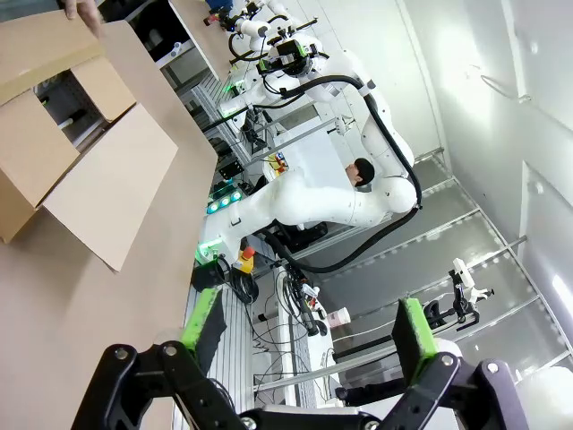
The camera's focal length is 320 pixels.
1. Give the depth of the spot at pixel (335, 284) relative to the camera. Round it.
9 ft
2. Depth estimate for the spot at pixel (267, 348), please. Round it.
3 ft
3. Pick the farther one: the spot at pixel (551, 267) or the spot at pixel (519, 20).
The spot at pixel (551, 267)
